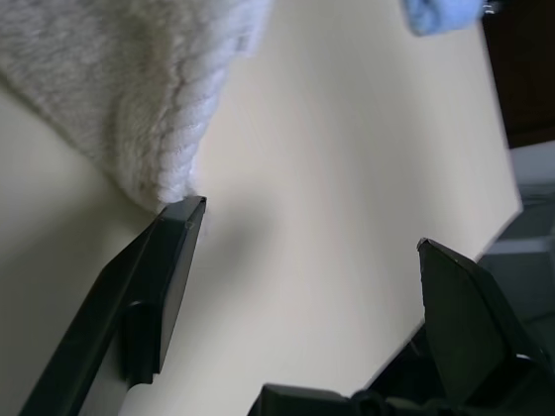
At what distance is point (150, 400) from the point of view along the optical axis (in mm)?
149

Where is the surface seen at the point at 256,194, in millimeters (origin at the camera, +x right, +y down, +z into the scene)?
(-10, -7, 196)

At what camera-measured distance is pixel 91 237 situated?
0.14 meters

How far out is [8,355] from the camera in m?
0.12

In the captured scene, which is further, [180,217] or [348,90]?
[348,90]

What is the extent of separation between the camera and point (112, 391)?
7.4 centimetres

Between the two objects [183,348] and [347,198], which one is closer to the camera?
[183,348]

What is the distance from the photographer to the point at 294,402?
59mm

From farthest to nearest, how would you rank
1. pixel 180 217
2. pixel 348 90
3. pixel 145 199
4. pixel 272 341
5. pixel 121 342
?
pixel 348 90 → pixel 272 341 → pixel 145 199 → pixel 180 217 → pixel 121 342

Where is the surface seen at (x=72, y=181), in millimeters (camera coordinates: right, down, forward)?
(-70, -9, 137)

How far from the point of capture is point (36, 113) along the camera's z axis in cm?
13.0

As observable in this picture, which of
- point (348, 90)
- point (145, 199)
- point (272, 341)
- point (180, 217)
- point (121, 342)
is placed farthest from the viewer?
point (348, 90)

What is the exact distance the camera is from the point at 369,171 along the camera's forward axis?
0.871ft

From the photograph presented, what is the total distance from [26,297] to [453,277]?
12.7 centimetres

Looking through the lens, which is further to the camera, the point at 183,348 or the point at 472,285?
the point at 183,348

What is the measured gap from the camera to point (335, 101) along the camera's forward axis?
24.9 centimetres

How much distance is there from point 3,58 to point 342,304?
19.3 centimetres

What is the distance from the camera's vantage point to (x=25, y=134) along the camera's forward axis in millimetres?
128

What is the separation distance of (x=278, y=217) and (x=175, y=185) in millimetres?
80

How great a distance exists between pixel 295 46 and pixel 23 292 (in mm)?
185

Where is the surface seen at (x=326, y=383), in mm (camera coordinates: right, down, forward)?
(27, 97, 214)
